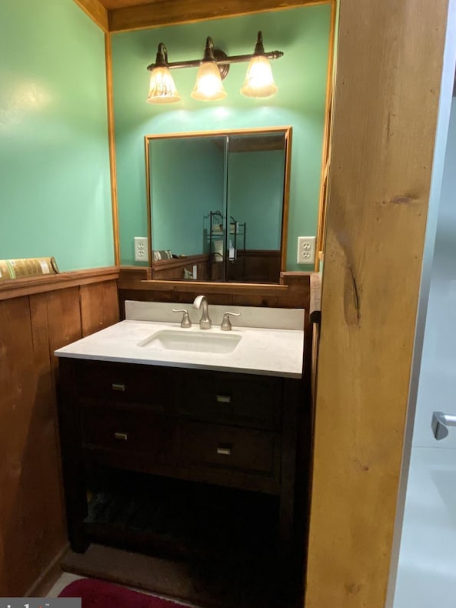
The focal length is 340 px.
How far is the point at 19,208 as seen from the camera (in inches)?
44.0

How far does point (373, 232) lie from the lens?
23.1 inches

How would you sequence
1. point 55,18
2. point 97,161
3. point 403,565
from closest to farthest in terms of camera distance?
point 403,565 < point 55,18 < point 97,161

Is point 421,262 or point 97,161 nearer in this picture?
point 421,262

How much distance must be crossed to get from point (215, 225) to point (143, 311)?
56 cm

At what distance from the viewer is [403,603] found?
0.94 m

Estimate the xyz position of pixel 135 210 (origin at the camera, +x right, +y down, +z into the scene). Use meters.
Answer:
(-0.45, -0.46, 1.64)

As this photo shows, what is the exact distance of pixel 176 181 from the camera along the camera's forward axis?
5.29ft

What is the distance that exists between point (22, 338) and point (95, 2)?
4.64ft

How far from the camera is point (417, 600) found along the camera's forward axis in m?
0.97

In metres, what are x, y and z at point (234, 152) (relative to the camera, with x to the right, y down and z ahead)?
(0.03, -0.67, 1.48)

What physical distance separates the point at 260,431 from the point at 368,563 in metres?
0.48

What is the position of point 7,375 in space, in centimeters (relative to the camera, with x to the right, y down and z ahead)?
(-72, 23, 108)

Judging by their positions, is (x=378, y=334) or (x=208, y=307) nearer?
(x=378, y=334)

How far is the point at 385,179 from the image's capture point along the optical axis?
22.4 inches

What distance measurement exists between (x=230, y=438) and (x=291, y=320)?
613 mm

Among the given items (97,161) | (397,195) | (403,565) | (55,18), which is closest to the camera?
(397,195)

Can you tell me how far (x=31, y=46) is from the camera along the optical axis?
112cm

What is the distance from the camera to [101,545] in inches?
55.5

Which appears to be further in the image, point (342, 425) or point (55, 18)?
point (55, 18)

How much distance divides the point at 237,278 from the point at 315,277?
42 cm

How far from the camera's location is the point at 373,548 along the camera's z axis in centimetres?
69

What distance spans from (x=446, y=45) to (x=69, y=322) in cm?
137
